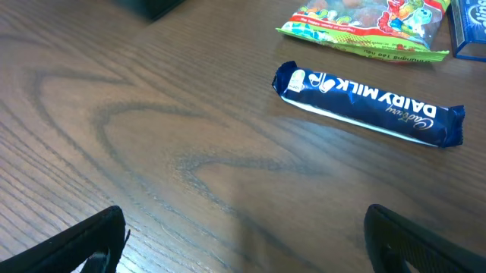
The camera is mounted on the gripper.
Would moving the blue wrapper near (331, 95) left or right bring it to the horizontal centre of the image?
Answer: Left
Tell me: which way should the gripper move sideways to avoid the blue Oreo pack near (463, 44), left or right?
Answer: Left
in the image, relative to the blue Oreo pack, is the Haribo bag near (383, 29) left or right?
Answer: Left
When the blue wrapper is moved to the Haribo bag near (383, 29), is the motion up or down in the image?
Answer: Up
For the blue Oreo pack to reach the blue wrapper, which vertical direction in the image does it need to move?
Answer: Down
